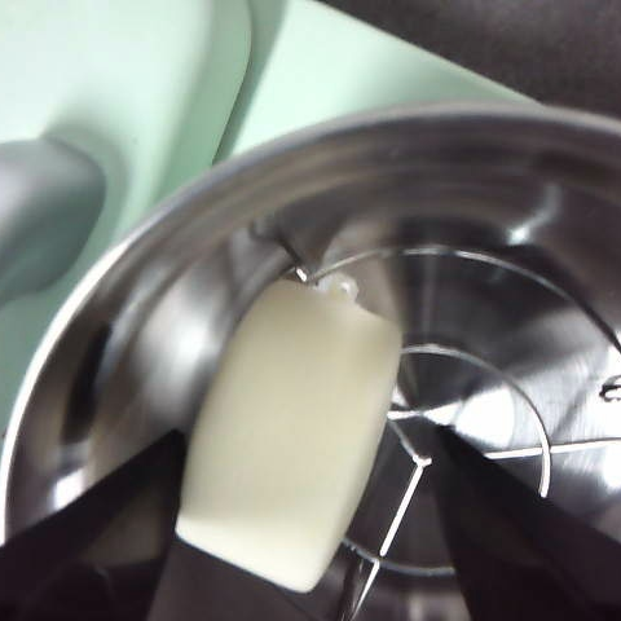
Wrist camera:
**Question:** Find the gripper displacement, left-right and up-down in the camera view, that aligns it with the steel pot at (x=502, y=130). Use metres.
**Answer:** 0.03 meters to the right; 0.07 meters up

**Question:** I'd like the distance from the camera to the steel pot at (x=502, y=130). Use metres.
**Answer:** 0.08 meters

**Question:** Please estimate the fingertips' distance from the smooth bun at (x=295, y=374). Use metres.
**Answer:** 0.03 meters

